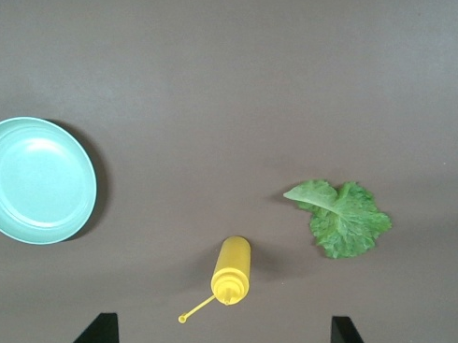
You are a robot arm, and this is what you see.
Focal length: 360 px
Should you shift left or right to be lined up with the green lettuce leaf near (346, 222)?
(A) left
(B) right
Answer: B
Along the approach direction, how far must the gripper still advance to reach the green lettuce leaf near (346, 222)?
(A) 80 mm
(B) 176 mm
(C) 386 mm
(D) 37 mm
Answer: C
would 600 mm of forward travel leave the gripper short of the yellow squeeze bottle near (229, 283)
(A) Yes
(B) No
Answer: B
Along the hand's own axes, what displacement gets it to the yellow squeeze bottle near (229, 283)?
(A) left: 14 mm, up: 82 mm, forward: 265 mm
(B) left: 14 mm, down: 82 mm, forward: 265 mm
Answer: B
